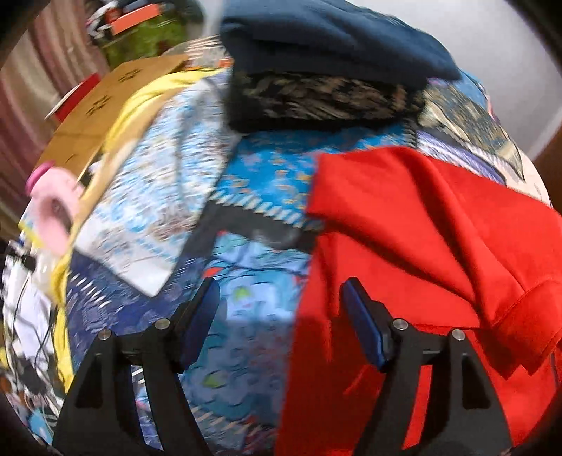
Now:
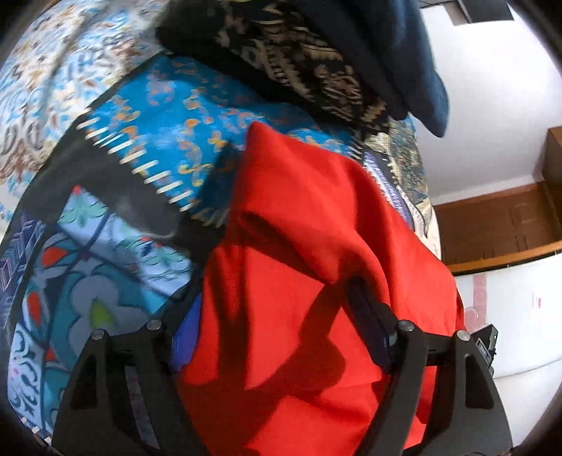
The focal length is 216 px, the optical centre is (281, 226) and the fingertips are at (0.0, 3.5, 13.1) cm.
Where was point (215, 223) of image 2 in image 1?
[319, 227]
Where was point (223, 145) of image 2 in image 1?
[307, 178]
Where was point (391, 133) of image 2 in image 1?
[438, 102]
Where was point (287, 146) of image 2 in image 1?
[346, 161]
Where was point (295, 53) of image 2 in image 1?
[318, 94]
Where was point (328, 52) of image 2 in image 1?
[333, 81]
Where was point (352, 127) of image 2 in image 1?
[405, 117]
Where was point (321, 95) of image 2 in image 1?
[358, 110]
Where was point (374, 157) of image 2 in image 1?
[428, 132]
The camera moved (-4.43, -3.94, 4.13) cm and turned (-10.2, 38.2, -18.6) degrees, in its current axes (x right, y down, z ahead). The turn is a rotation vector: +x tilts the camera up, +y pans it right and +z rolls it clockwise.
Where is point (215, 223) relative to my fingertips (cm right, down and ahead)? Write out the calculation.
In image 1: (319, 227)
Lens distortion: small
Without the rotation = (319, 227) rotated by (10.2, -38.2, 18.6) degrees = (172, 173)
Parallax in y = 173 - 223 = -50 px
Pixels from centre = 173 - 226 = -53 px
Depth = (focal length · move down - pixels from centre · move ahead) / parallax = (216 · (-3.94) - (-53) · 4.13) / (-50) = (-851.04 - (-218.89)) / (-50) = -632.15 / (-50) = 12.6 cm
Right of the camera ≈ -4.0 cm
Down from the camera ≈ -0.2 cm
Offset = (right, down, depth) - fingertips = (-4.0, -0.2, 12.6) - (0.0, 3.5, 13.1) = (-4.0, -3.7, -0.5) cm
Is that point where the fingertips would close? no
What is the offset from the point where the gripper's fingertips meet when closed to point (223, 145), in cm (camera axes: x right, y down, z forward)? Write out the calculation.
In image 1: (307, 178)
Lens distortion: too large to triangulate
Depth ≈ 13.3 cm
Right of the camera ≈ -3.9 cm
Down from the camera ≈ -5.4 cm
Offset = (right, down, depth) - fingertips = (-3.9, -5.4, 13.3) - (0.0, 3.5, 13.1) = (-3.9, -8.9, 0.2) cm
Is that point where the fingertips would close? no
